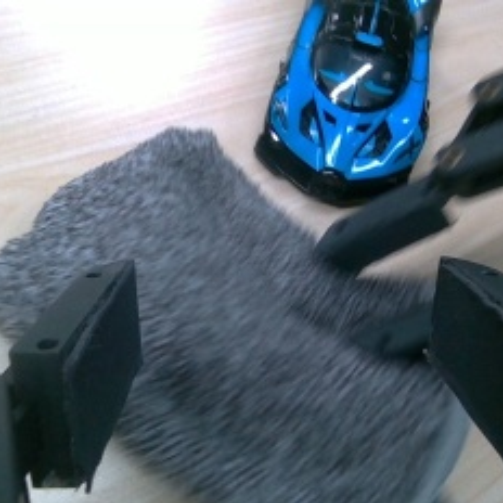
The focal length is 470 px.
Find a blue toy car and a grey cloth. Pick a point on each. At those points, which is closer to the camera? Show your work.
Blue toy car: at (341, 142), depth: about 18.9 cm
Grey cloth: at (295, 428), depth: about 11.6 cm
Compare the depths: 11.6 < 18.9
Answer: grey cloth
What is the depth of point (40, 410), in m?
0.06
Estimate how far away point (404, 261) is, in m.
0.19
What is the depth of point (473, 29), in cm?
27.4
